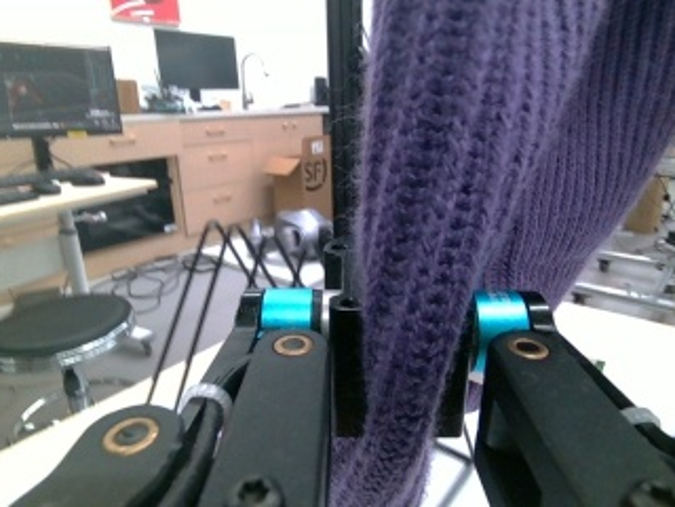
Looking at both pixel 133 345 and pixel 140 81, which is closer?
pixel 133 345

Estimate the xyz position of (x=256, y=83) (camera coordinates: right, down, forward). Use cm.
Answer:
(-64.9, -135.6, 365.2)

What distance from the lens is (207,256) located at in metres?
2.851

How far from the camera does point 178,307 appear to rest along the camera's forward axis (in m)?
2.073

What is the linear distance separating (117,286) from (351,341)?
2.684 m

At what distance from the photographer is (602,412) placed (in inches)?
2.31

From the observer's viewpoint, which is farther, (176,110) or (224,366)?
(176,110)

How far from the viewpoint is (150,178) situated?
108.58 inches

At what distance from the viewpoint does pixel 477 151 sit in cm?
6.8

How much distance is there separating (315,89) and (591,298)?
9.384 ft

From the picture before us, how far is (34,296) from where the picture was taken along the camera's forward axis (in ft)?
7.111

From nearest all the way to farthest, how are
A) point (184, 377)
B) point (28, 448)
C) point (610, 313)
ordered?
point (28, 448) < point (184, 377) < point (610, 313)

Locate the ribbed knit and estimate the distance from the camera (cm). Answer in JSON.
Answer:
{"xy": [418, 317], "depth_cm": 7.7}

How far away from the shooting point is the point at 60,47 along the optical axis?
1.622 m

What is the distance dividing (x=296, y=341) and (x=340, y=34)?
1.499 m

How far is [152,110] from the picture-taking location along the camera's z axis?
280.3 cm

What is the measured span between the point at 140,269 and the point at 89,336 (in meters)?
1.793

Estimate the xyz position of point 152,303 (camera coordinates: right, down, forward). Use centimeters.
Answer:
(-91.3, 24.6, 226.2)
